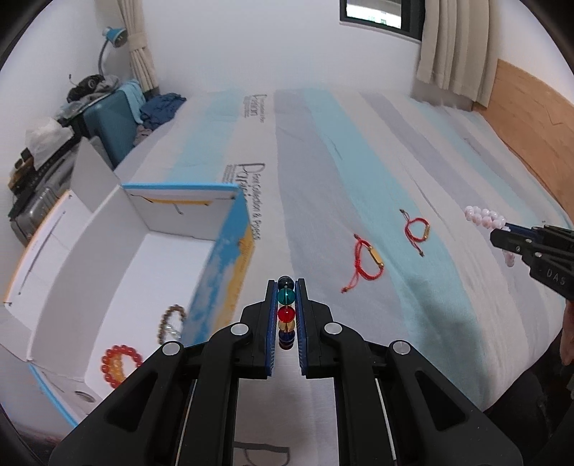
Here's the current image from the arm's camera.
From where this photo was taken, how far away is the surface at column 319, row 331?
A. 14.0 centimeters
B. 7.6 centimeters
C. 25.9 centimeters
B.
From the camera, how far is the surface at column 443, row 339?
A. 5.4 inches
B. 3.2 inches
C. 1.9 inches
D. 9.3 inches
D.
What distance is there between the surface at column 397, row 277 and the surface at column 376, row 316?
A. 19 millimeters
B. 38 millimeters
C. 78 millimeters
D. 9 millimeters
C.
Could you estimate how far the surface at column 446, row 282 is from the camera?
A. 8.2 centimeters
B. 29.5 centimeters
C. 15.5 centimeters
B.
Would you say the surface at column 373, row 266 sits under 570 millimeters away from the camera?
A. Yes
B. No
A.
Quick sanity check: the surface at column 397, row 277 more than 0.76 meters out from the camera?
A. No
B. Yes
A.
